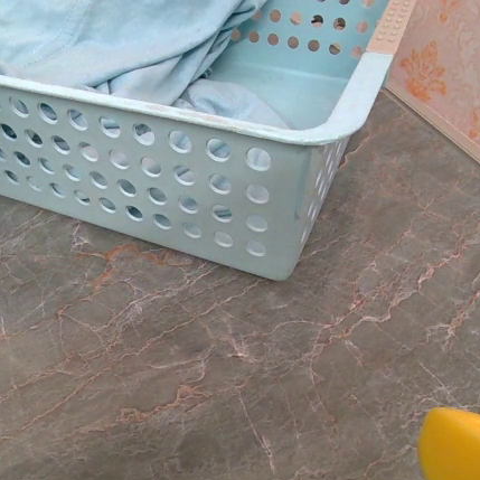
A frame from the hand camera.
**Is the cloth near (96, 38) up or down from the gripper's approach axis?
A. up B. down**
A

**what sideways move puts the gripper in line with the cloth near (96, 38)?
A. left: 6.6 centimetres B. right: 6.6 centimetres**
A

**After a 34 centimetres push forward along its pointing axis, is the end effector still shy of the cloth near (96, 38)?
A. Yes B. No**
B

